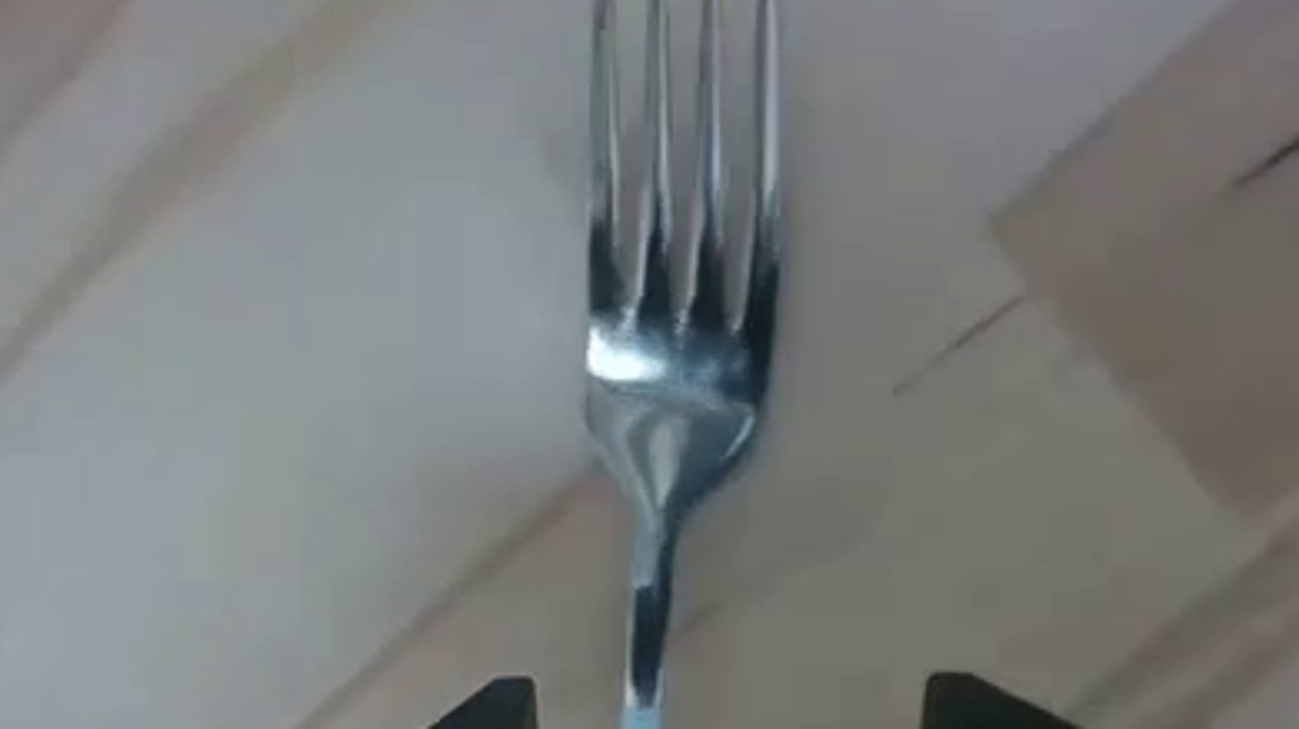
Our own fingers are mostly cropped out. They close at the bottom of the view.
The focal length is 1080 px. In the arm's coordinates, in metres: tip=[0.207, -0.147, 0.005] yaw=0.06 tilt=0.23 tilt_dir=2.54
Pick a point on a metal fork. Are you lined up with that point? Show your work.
Metal fork: pixel (664, 427)
Going straight down, the gripper lands at: (753, 633)
Offset right in the picture ≈ -0.011 m
Offset up in the picture ≈ 0.026 m
Picture right, in the arm's axes = (cos(yaw), sin(yaw)) = (cos(0.06), sin(0.06)) = (0.998, 0.060)
Picture up, in the arm's axes = (-sin(yaw), cos(yaw)) = (-0.060, 0.998)
Move = offset right * picture right + offset up * picture up = -0.011 * (0.998, 0.060) + 0.026 * (-0.060, 0.998) = (-0.013, 0.025) m
New position = tip + move = (0.207, -0.147) + (-0.013, 0.025) = (0.194, -0.122) m
Length of the move = sqrt((-0.013)^2 + 0.025^2) = 0.028 m
Lined up (within 0.02 m)? 0.028 >= 0.02, so no
